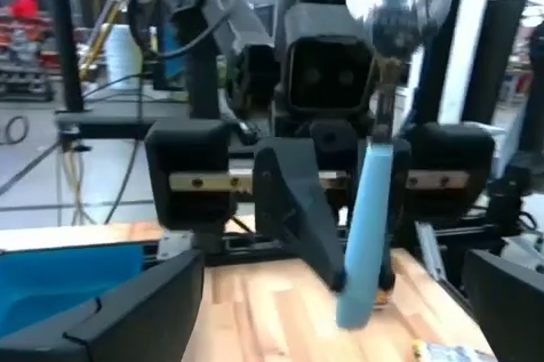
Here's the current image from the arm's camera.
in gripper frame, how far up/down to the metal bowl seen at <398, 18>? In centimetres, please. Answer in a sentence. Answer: The up/down offset of the metal bowl seen at <398, 18> from the tool axis, in the gripper's frame, is 6.8 cm up.
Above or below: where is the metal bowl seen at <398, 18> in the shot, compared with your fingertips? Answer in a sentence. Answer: The metal bowl seen at <398, 18> appears above the fingertips in the shot.
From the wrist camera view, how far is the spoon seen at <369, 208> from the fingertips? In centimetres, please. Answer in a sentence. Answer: From the fingertips, the distance to the spoon seen at <369, 208> comes to 2.7 cm.
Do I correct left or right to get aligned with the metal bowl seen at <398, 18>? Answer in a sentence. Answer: Relative to the gripper, the metal bowl seen at <398, 18> is on the right.
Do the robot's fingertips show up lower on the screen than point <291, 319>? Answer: No.
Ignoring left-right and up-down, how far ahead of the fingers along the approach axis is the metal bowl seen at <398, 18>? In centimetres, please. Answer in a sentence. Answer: For the fingertips to be even with the metal bowl seen at <398, 18>, the arm must advance 2.0 cm.
